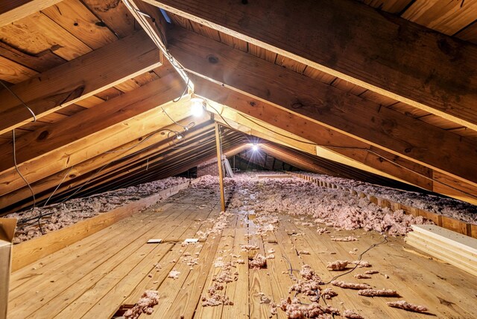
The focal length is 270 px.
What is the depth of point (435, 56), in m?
1.084
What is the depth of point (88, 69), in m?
1.573
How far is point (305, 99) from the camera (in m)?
1.616
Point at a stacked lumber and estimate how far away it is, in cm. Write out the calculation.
Location: (445, 246)
Endpoints: (410, 231), (476, 259)
Span in pixels = √((476 − 410)² + (259 − 231)²) = 72 px
Physical span ≈ 51.2 cm
Depth = focal length × physical span ÷ span in pixels = 270 × 51.2 ÷ 72 = 192.0 cm
